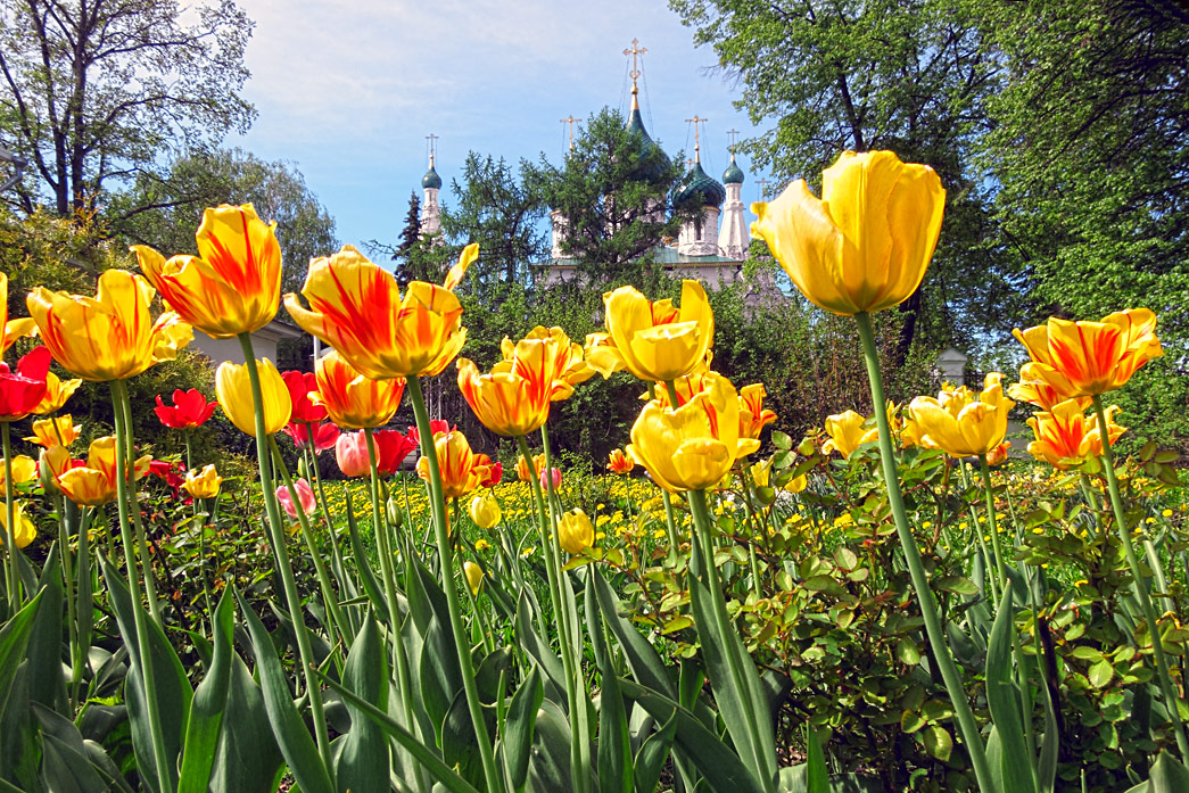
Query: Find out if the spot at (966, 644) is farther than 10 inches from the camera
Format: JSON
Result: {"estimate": true}
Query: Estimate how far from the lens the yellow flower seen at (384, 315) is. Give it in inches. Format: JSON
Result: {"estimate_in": 17.4}
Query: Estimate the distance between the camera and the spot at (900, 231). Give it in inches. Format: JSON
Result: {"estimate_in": 16.8}
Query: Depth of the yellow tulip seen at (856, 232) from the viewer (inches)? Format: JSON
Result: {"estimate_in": 16.7}
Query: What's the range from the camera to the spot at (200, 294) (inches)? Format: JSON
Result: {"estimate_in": 17.8}
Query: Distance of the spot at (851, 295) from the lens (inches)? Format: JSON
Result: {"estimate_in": 16.8}
